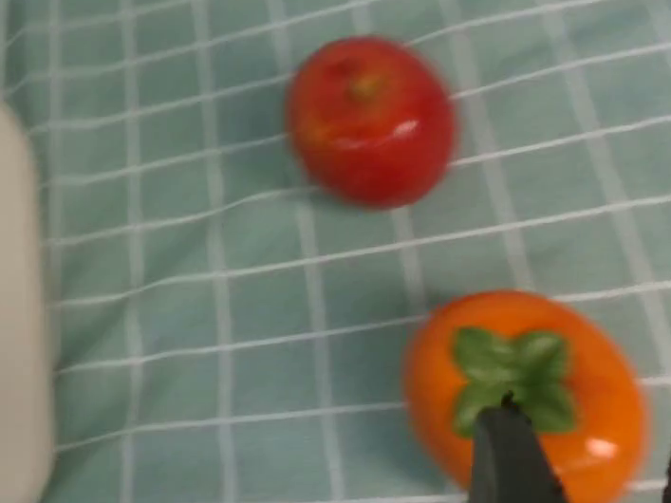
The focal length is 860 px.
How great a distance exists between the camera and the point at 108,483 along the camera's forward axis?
0.413 metres

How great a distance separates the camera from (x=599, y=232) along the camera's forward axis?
41.9 centimetres

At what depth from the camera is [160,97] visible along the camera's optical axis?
0.538 meters

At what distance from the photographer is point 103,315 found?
466 mm

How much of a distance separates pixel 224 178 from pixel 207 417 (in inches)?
5.64

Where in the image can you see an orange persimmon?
(523, 379)

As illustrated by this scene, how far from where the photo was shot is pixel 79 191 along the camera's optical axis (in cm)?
51.6

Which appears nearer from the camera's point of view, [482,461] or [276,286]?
[482,461]

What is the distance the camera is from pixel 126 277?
475 millimetres

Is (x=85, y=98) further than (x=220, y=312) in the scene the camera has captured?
Yes

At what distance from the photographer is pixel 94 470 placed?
0.418m

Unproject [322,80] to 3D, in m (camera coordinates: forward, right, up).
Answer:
(0.412, -0.006, 0.082)

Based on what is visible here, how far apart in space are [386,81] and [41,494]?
26.2 centimetres

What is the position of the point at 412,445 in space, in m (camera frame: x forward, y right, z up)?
(0.390, 0.034, -0.087)

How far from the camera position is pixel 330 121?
40.2cm

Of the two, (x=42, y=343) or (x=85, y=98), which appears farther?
(x=85, y=98)

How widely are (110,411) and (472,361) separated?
0.645ft

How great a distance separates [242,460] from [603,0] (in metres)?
0.312
